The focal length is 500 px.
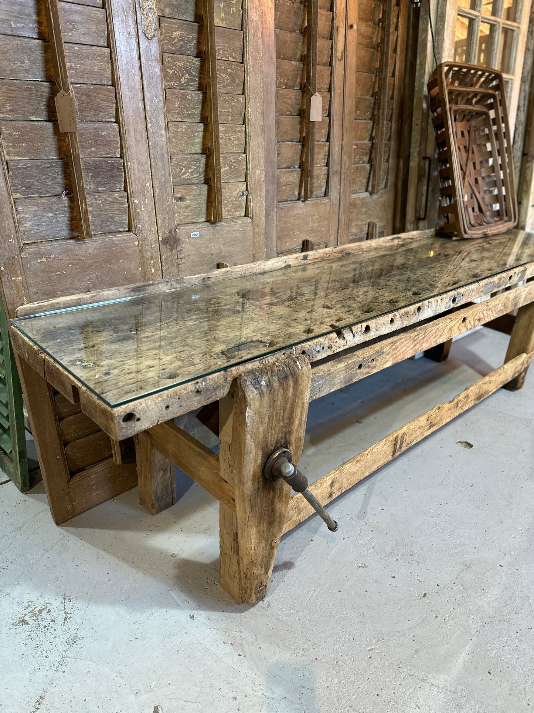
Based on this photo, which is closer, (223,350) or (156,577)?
(223,350)

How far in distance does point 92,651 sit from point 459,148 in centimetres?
339

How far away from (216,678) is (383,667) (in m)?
0.52

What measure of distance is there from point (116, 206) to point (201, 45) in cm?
84

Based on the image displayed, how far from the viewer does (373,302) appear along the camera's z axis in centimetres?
190

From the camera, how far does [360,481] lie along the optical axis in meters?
2.49

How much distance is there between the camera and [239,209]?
260cm

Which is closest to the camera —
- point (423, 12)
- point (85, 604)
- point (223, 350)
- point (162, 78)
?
point (223, 350)

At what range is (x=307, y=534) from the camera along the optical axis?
2.13 m

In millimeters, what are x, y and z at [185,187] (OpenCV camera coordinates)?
(-383, -797, 2352)

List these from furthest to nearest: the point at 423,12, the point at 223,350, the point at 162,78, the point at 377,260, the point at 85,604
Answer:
the point at 423,12 → the point at 377,260 → the point at 162,78 → the point at 85,604 → the point at 223,350

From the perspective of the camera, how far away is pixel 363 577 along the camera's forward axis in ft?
6.26

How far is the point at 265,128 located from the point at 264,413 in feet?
5.85

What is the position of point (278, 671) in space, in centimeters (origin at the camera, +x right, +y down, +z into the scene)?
(4, 98, 155)

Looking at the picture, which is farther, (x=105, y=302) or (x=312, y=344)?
(x=105, y=302)

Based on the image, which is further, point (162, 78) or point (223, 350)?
point (162, 78)

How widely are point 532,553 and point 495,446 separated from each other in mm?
802

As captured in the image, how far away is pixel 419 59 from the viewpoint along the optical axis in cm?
331

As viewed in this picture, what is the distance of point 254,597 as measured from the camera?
5.77 feet

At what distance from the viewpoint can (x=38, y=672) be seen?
1.54 metres

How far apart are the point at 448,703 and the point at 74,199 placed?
2.16 m

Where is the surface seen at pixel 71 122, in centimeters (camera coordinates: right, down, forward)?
(-73, -88, 188)

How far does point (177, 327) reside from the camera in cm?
169
